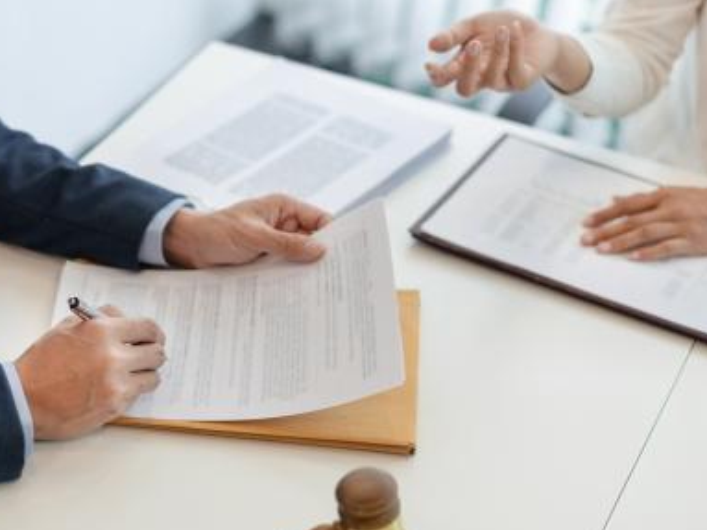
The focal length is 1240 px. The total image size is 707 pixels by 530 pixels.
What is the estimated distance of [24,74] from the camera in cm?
243

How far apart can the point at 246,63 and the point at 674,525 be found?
2.98ft

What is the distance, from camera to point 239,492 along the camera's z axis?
41.4 inches

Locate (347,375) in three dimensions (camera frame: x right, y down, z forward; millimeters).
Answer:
(-5, 98, 1101)

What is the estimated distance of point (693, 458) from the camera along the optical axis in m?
1.14

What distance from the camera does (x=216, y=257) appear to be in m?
1.28

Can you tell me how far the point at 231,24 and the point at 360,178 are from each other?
192cm

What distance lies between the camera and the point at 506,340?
125 centimetres

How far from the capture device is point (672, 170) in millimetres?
1550

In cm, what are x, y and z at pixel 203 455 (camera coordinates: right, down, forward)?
(-13, 17, 108)

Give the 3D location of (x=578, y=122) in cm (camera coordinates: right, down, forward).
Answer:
(52, -33, 289)

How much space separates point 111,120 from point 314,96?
136cm

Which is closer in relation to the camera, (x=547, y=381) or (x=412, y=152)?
(x=547, y=381)

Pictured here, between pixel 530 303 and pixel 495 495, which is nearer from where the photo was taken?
pixel 495 495

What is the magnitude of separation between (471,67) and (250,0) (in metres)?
2.01

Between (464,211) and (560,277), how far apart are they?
15 cm

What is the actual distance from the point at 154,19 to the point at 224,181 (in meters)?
1.53

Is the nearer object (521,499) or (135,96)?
(521,499)

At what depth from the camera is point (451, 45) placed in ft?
4.63

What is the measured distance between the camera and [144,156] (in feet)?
4.85

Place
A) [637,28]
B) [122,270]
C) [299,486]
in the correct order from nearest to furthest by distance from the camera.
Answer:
[299,486] < [122,270] < [637,28]

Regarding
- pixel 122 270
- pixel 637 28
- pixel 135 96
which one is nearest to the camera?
pixel 122 270

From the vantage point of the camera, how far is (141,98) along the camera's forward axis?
116 inches
